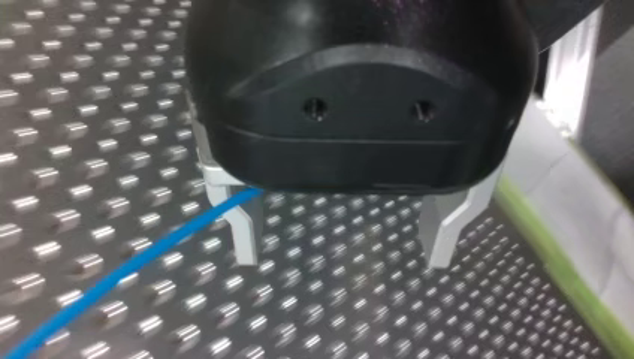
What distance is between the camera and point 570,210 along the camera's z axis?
526 mm

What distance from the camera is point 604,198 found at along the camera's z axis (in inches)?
23.70

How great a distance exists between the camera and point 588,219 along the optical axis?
0.542 m

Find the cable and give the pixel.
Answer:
(127, 272)

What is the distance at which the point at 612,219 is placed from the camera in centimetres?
58.0

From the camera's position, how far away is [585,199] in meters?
0.566

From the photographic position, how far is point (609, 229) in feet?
1.832
